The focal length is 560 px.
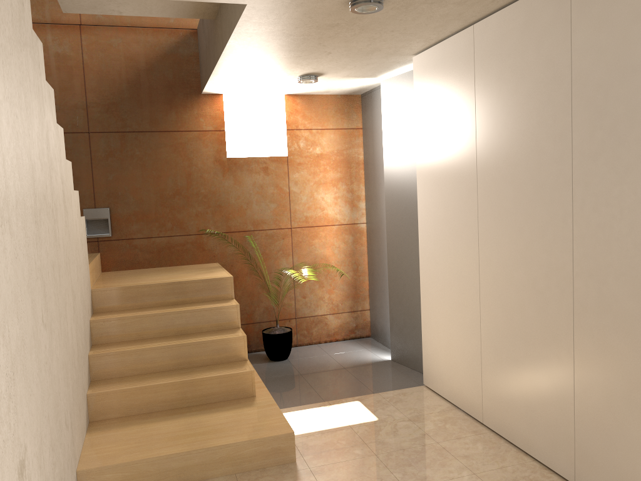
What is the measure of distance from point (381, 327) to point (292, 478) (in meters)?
2.74

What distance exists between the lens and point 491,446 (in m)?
3.25

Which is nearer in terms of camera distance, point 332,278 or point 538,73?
point 538,73

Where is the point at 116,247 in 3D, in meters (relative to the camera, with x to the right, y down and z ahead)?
(-1.87, 0.07, 5.07)

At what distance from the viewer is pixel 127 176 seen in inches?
199

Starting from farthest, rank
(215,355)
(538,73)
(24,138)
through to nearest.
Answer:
(215,355), (538,73), (24,138)

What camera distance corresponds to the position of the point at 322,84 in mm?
5048

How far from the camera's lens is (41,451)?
2.08 meters

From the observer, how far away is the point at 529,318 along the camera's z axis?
9.90 feet

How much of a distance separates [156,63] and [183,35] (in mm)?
362

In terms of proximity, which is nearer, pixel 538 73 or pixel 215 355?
pixel 538 73

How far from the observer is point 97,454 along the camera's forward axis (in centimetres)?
300

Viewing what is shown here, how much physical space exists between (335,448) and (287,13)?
98.6 inches

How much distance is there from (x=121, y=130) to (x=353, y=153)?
2246 millimetres

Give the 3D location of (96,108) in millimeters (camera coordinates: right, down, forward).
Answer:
(-1992, -1179, 4942)

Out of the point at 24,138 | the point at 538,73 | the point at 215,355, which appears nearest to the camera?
the point at 24,138

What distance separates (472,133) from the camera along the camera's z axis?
3410mm

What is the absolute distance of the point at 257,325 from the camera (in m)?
5.52

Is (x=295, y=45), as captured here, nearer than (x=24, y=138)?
No

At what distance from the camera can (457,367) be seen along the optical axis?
3.79 meters

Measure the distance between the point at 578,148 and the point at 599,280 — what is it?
618 mm

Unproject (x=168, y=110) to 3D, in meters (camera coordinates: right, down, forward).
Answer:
(-1.40, -1.20, 5.13)

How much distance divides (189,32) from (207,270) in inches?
87.4
